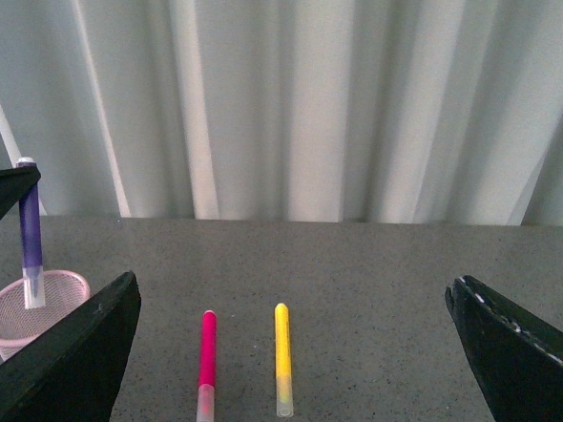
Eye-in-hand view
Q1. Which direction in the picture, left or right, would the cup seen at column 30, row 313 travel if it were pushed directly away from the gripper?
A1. Left

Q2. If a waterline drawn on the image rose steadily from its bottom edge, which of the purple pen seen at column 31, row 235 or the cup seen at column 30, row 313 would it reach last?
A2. The purple pen

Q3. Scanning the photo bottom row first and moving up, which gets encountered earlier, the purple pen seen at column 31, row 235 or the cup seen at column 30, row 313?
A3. The cup

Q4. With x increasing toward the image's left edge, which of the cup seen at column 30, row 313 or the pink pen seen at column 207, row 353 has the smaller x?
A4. The pink pen

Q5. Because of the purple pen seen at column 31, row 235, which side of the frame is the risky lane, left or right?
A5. Left

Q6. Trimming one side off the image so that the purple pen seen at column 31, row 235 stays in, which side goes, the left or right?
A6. Right

